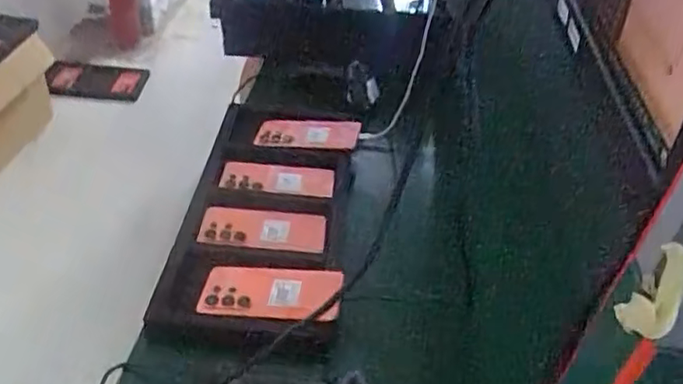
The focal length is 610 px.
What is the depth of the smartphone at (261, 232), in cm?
84.1
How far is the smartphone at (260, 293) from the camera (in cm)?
74.4
